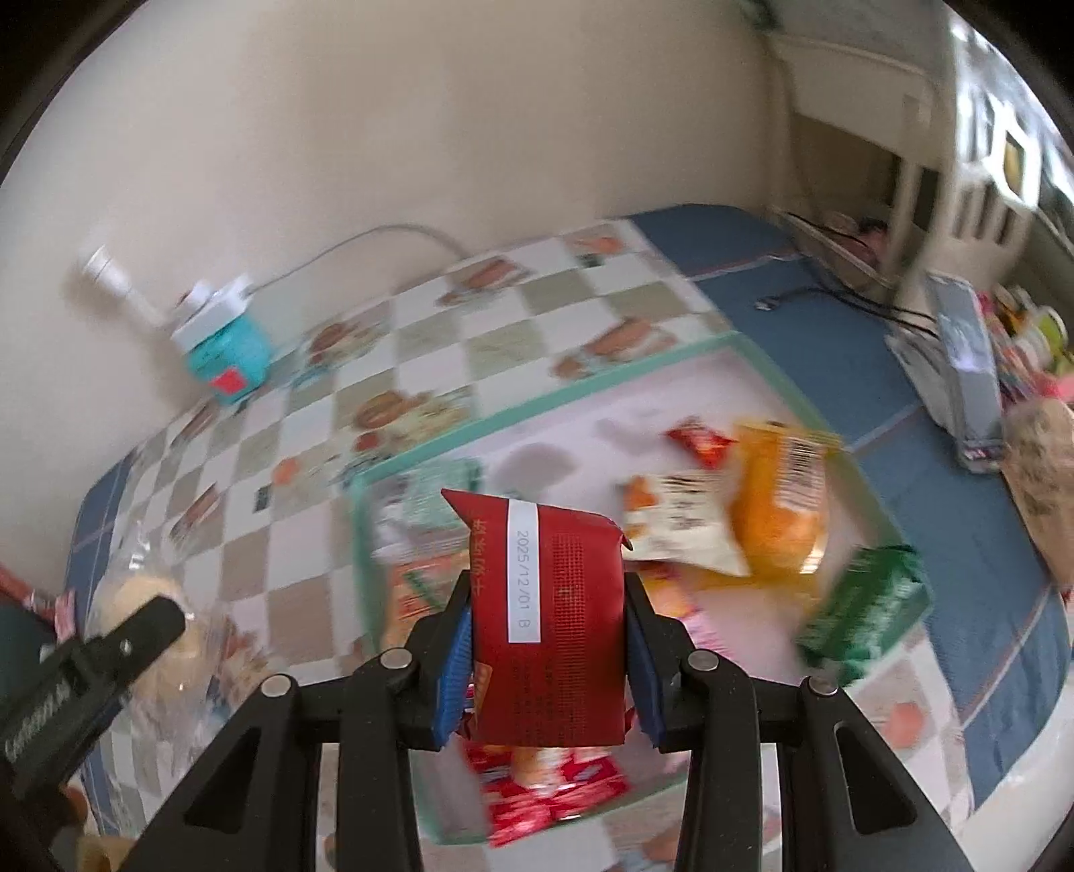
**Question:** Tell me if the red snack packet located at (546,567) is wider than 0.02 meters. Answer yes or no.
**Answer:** Yes

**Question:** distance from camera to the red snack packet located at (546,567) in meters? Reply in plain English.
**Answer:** It's about 0.104 meters away.

